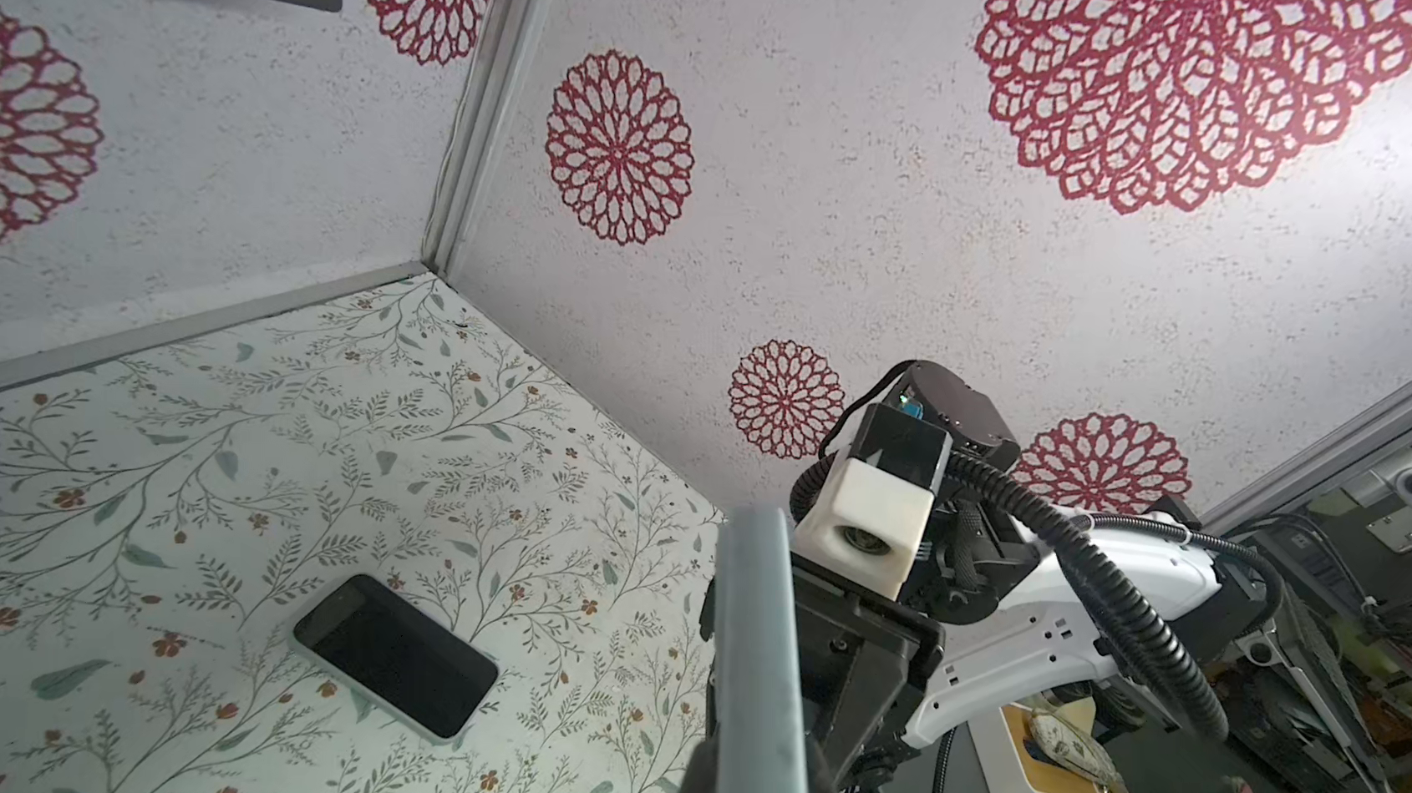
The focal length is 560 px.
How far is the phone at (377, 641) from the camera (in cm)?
43.5
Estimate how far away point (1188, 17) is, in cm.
52.1
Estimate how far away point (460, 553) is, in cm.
55.9
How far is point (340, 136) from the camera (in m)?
0.609
